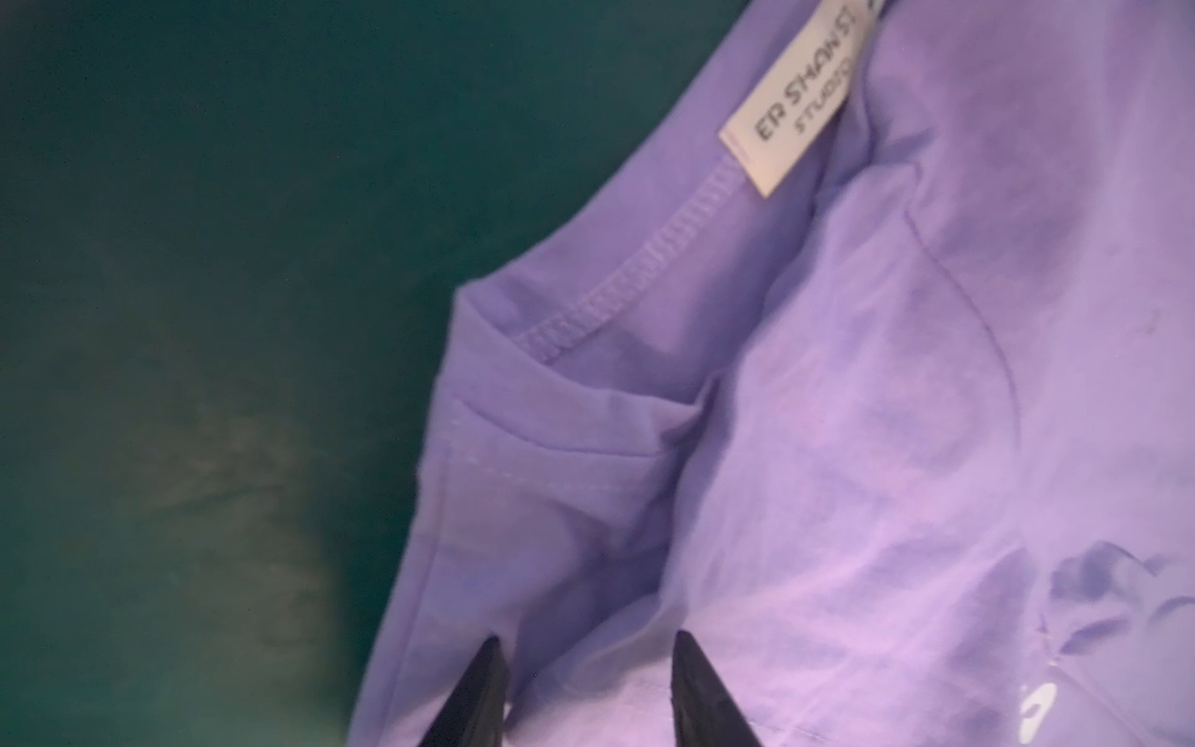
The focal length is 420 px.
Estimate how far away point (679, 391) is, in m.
0.091
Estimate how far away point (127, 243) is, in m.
0.065
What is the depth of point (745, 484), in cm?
9.2
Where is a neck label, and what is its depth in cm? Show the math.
Pixel: (786, 97)
Edge pixels: (776, 61), (838, 109)
Size in the image = √((838 - 776)² + (109 - 61)²) = 78 px
Actual size ≈ 1.6 cm
Depth = focal length · actual size / size in the image = 420 · 1.6 / 78 = 8.6 cm
